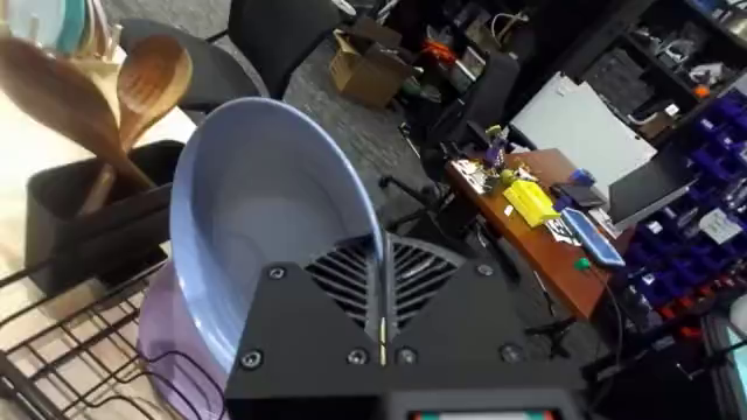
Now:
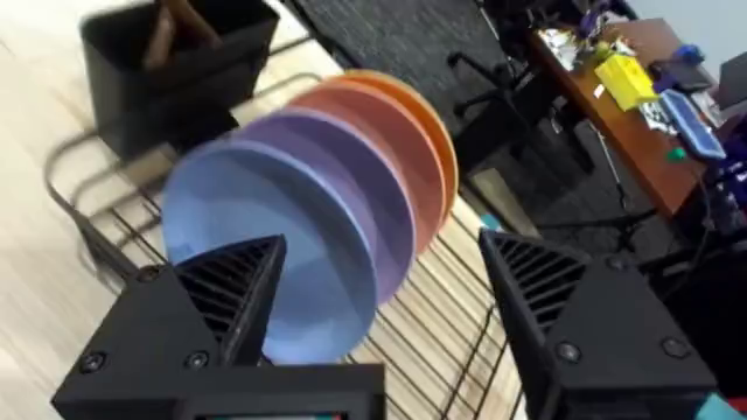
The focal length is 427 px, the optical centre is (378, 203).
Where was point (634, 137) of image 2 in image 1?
[543, 249]
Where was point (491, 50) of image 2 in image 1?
[418, 173]
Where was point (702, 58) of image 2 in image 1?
[593, 181]
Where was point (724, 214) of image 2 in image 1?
[640, 316]
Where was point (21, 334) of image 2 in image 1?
out of view
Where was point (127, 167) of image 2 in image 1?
[50, 302]
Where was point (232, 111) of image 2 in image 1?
[162, 246]
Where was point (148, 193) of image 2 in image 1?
[68, 326]
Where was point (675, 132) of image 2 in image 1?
[578, 244]
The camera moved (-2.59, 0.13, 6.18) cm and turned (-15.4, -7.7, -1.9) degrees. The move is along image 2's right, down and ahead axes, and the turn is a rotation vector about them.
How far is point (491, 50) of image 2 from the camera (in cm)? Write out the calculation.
Match in image 1: (418, 173)
Lens distortion: small
Corrected for the turn = (418, 173) rotated by (15.4, 7.7, 1.9) degrees = (485, 53)
Disparity in x = 485 - 491 = -6 px, too small to triangulate
Depth by eye ≈ 285.2 cm
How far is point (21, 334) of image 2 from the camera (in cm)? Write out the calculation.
Match in image 1: out of view, so can't triangulate
Depth by eye ≈ 29.1 cm
